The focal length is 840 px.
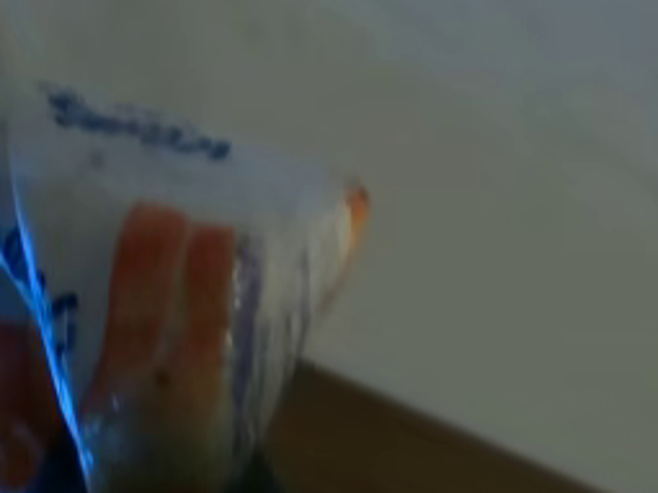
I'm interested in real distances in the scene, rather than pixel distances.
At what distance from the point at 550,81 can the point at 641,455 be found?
0.268 meters

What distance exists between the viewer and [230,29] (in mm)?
196

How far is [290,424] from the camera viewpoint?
0.312 metres

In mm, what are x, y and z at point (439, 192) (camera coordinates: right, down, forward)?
(31, -16, 255)

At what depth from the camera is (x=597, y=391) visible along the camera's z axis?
1.220ft

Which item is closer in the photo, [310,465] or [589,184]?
[589,184]

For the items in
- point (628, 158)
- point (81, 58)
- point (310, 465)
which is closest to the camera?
point (81, 58)

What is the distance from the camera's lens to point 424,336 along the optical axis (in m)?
0.328

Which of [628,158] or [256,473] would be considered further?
[628,158]

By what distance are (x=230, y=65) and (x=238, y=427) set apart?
0.465ft

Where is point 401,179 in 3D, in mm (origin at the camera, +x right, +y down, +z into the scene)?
(19, -19, 249)

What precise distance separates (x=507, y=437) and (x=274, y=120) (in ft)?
0.791

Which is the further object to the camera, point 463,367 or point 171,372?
point 463,367

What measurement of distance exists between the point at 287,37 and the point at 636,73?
0.085m

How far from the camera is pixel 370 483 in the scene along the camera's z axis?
333 millimetres

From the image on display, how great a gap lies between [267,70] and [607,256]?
136mm

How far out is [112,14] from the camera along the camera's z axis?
0.187 meters

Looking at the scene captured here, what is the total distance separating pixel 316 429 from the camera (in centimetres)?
32.2

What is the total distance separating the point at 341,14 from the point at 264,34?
0.061 ft

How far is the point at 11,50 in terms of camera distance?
0.191m

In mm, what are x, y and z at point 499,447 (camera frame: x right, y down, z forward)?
(74, 91, 415)

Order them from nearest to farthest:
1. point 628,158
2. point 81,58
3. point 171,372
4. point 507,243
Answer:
point 171,372 < point 81,58 < point 628,158 < point 507,243

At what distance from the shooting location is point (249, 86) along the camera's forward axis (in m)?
0.212
